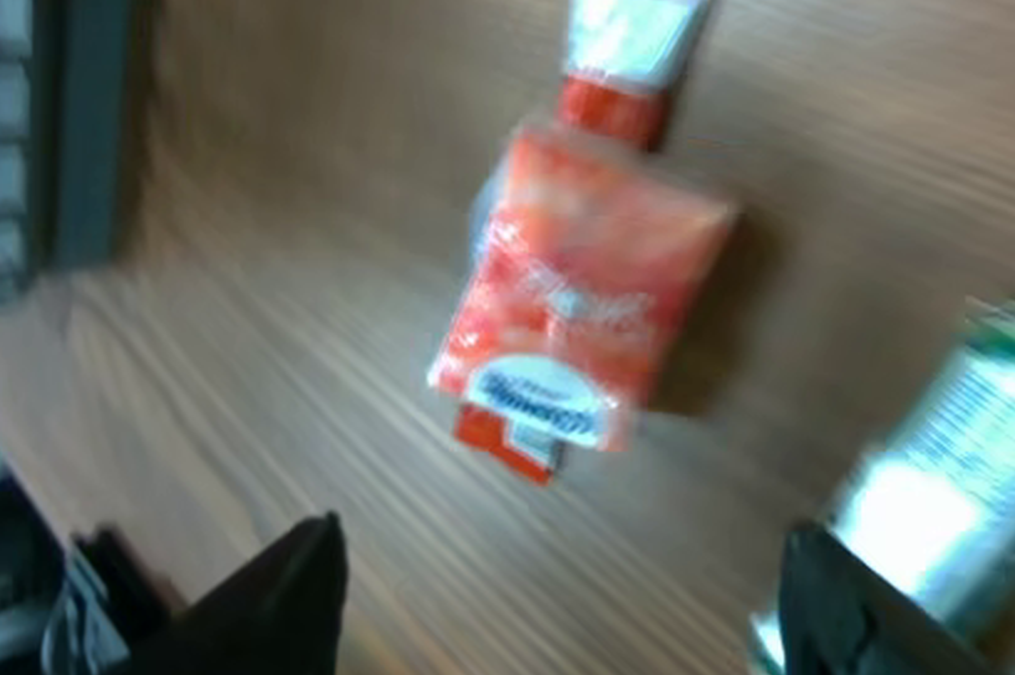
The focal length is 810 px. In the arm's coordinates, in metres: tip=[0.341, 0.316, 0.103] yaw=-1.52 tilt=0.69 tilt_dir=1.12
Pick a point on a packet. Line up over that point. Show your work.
Packet: at (604, 236)
Going straight down, the gripper lands at: (853, 364)
Offset right in the image ≈ -0.048 m
Offset up in the image ≈ 0.029 m
Image right, in the arm's axes = (cos(yaw), sin(yaw)) = (cos(-1.52), sin(-1.52)) = (0.051, -0.999)
Image up, in the arm's axes = (-sin(yaw), cos(yaw)) = (0.999, 0.051)
Move = offset right * image right + offset up * image up = -0.048 * (0.051, -0.999) + 0.029 * (0.999, 0.051) = (0.027, 0.049) m
Target = tip + move = (0.341, 0.316) + (0.027, 0.049) = (0.368, 0.365) m
Distance to move = sqrt(0.027^2 + 0.049^2) = 0.056 m
Lined up before moving (within 0.02 m)? 0.056 >= 0.02, so no
